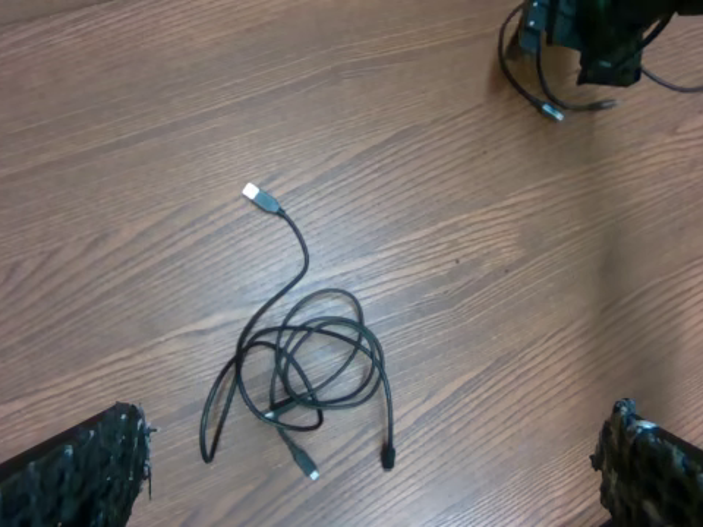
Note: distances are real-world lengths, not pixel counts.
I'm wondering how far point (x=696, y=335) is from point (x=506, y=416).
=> 269 mm
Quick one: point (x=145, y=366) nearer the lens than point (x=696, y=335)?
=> yes
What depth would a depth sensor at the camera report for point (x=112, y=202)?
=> 499 mm
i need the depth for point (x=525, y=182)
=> 563 mm
